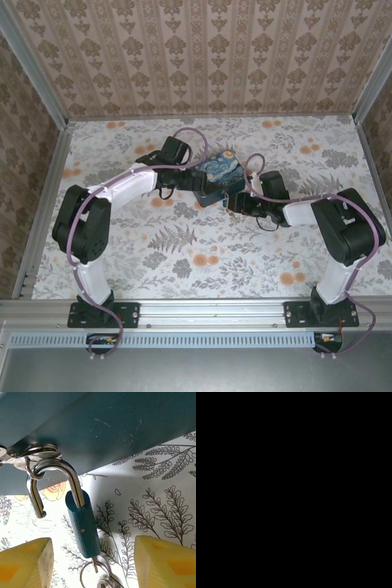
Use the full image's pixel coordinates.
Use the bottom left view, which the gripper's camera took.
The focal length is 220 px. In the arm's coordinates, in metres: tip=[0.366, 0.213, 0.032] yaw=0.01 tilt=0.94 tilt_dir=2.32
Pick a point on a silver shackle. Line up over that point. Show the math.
Silver shackle: pixel (57, 465)
Going straight down, the gripper lands at: (120, 541)
Error right in the picture ≈ 0.001 m
Error up in the picture ≈ 0.032 m
Picture right, in the arm's axes = (cos(yaw), sin(yaw)) = (cos(0.01), sin(0.01)) = (1.000, 0.010)
Picture up, in the arm's axes = (-sin(yaw), cos(yaw)) = (-0.010, 1.000)
Move = error right × picture right + error up × picture up = 0.001 × (1.000, 0.010) + 0.032 × (-0.010, 1.000) = (0.001, 0.032) m
Target = tip + move = (0.366, 0.213) + (0.001, 0.032) = (0.367, 0.245) m
Distance to move = √(0.001² + 0.032²) = 0.032 m
Lined up before the move (within 0.02 m)? 0.032 ≥ 0.02, so no
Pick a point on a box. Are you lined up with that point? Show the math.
Box: pixel (135, 402)
Going straight down, the gripper lands at: (120, 541)
Error right in the picture ≈ 0.036 m
Error up in the picture ≈ 0.046 m
Picture right, in the arm's axes = (cos(yaw), sin(yaw)) = (cos(0.01), sin(0.01)) = (1.000, 0.010)
Picture up, in the arm's axes = (-sin(yaw), cos(yaw)) = (-0.010, 1.000)
Move = error right × picture right + error up × picture up = 0.036 × (1.000, 0.010) + 0.046 × (-0.010, 1.000) = (0.036, 0.046) m
Target = tip + move = (0.366, 0.213) + (0.036, 0.046) = (0.402, 0.259) m
Distance to move = √(0.036² + 0.046²) = 0.058 m
Lined up (within 0.02 m)? 0.058 ≥ 0.02, so no
